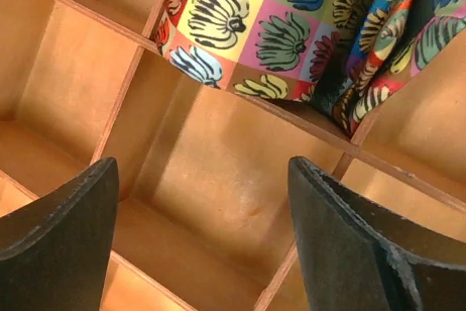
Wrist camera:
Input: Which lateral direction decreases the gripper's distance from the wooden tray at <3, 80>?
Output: left
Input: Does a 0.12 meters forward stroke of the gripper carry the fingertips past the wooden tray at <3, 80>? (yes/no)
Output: yes
